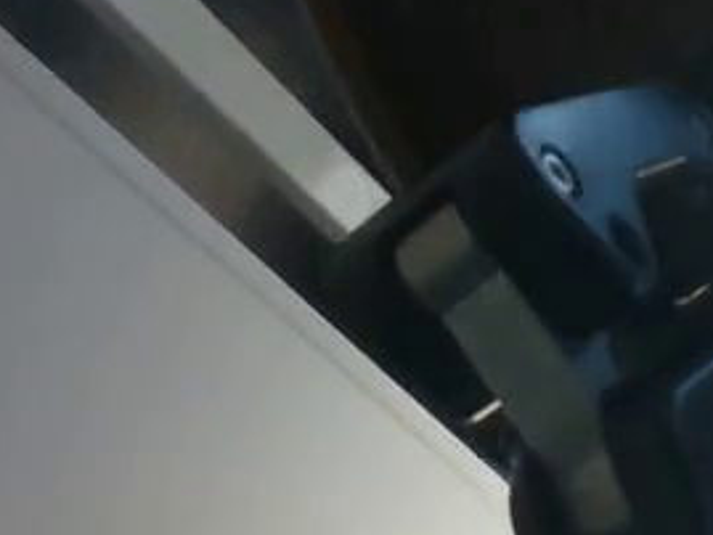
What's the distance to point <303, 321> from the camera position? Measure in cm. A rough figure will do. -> 145cm
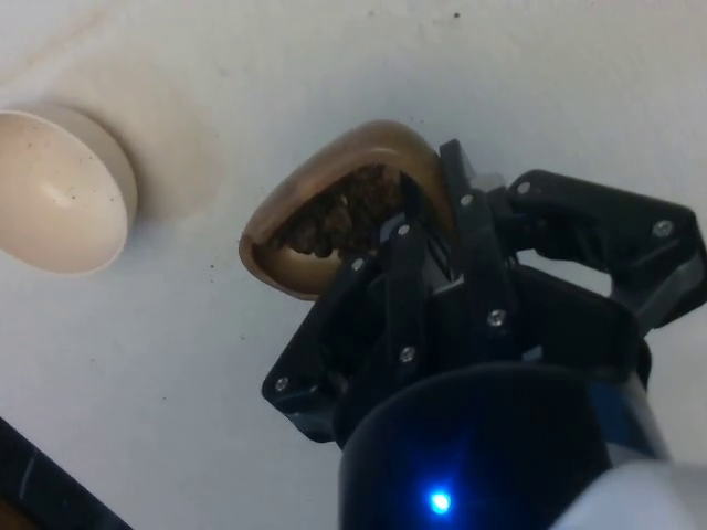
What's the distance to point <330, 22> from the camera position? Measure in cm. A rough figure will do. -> 38cm
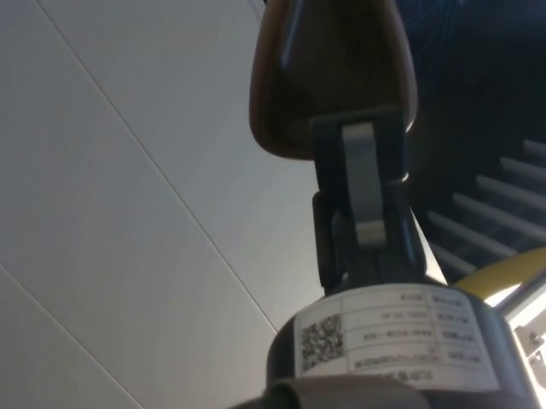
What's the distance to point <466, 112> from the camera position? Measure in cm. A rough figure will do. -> 247cm
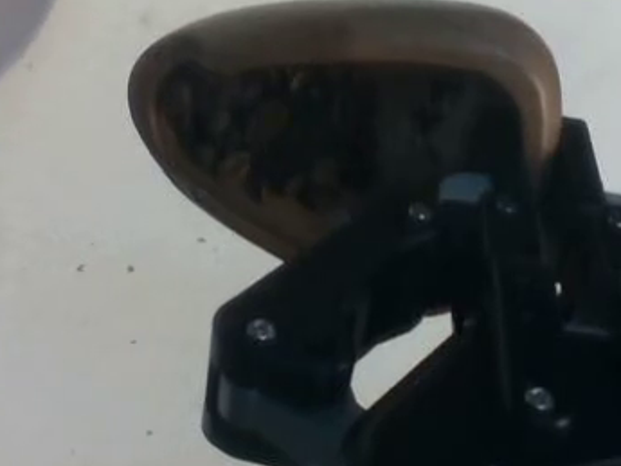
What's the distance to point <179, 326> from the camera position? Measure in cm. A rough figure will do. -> 51cm
